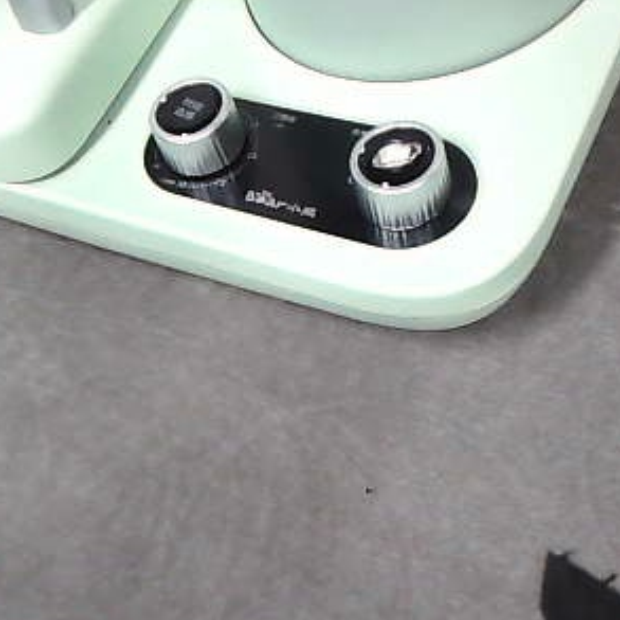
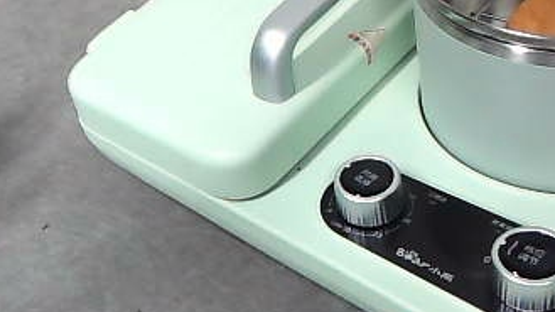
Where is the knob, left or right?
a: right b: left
a
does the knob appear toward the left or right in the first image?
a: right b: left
b
